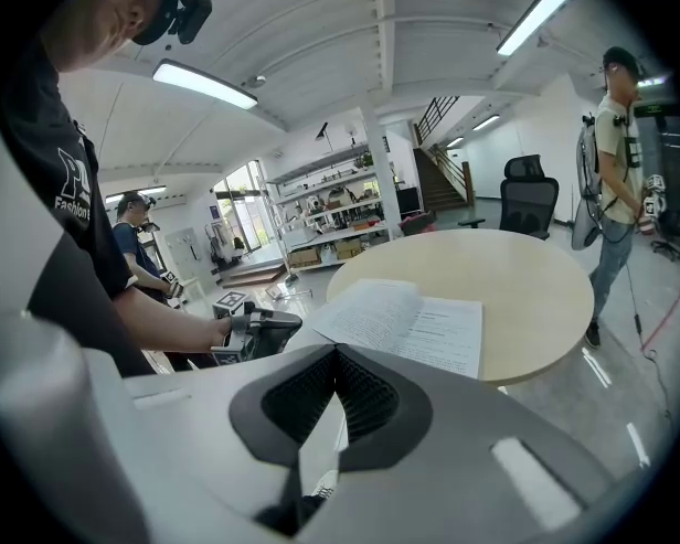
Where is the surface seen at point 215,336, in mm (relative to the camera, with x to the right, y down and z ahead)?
(-234, 123, 263)

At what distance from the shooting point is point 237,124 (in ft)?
6.17

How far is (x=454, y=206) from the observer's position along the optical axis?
170.63 inches

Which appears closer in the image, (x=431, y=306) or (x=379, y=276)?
(x=431, y=306)

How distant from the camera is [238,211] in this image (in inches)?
210.12

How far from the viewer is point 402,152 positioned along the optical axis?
13.360 feet

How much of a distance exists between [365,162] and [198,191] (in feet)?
15.14

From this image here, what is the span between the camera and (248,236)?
18.561 ft

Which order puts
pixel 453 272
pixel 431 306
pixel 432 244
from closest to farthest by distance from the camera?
pixel 431 306, pixel 453 272, pixel 432 244

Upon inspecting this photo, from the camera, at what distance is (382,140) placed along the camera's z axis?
7.118 ft

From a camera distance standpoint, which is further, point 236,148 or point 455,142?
point 455,142

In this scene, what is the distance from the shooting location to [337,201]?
2491 mm

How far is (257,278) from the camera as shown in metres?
3.51

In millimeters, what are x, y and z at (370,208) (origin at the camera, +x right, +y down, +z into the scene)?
(913, -1919, 4766)

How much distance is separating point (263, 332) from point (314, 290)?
214.2 centimetres

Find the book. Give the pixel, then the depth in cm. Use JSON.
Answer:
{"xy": [400, 316], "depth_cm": 37.9}

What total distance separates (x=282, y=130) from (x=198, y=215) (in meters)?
3.80

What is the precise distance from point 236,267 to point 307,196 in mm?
3358
